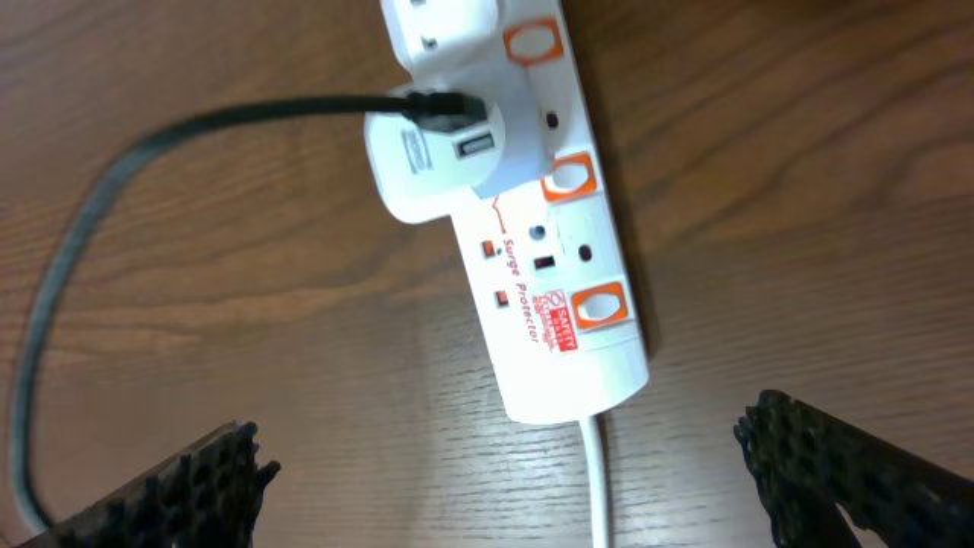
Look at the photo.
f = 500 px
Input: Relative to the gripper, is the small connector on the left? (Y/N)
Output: Y.
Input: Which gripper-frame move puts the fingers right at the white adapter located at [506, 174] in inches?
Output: Travel 0.3 in right, 1.2 in up and 3.9 in forward.
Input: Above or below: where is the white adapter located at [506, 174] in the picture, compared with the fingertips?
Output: In the picture, the white adapter located at [506, 174] is above the fingertips.
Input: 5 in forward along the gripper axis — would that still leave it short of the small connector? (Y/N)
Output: N.
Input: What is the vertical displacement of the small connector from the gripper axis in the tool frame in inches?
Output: Nudge it 2.1 in up.
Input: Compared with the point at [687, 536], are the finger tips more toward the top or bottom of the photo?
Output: The finger tips are closer to the top edge than the point at [687, 536].
